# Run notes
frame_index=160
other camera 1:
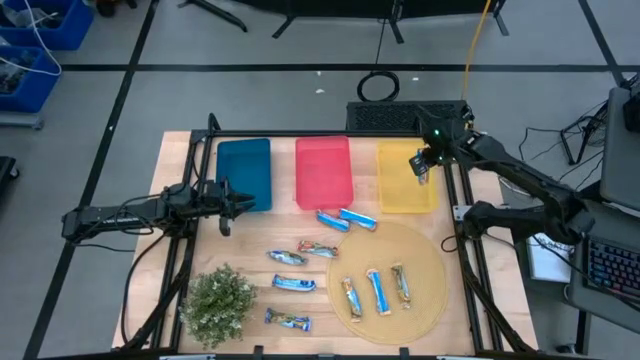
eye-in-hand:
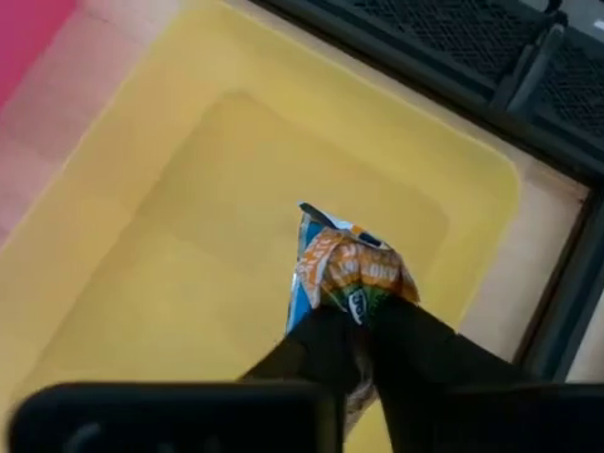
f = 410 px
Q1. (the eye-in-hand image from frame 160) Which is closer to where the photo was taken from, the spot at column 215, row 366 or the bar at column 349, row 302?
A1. The bar at column 349, row 302

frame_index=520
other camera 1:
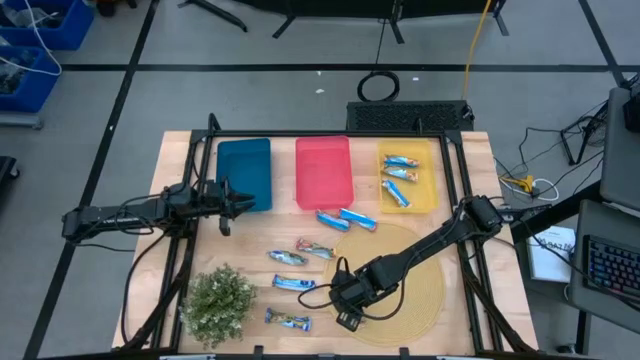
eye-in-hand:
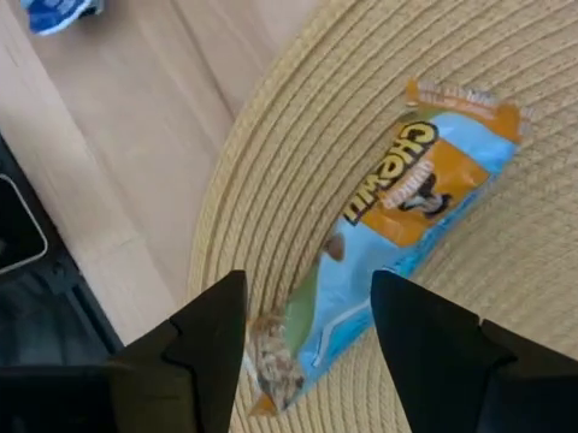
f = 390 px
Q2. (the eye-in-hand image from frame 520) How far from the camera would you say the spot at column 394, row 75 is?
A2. About 13 centimetres

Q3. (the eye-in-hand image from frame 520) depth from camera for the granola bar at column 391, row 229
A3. About 12 centimetres

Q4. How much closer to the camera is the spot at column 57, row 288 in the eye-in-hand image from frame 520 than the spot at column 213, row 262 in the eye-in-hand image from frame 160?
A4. 5 centimetres

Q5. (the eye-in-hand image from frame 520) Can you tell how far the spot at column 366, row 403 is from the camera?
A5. About 16 centimetres

